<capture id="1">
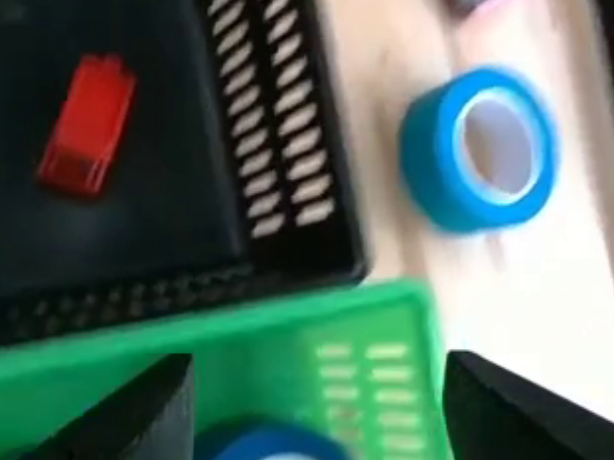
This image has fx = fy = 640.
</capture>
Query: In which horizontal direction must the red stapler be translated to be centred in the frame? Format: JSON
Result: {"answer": "right"}
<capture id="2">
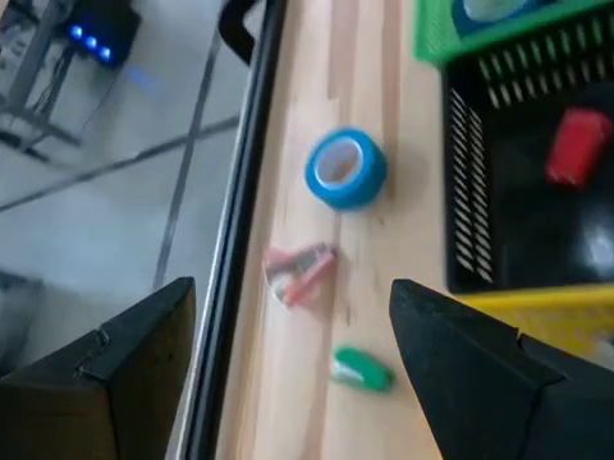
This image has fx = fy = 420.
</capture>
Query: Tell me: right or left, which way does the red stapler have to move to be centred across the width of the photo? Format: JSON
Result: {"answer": "left"}
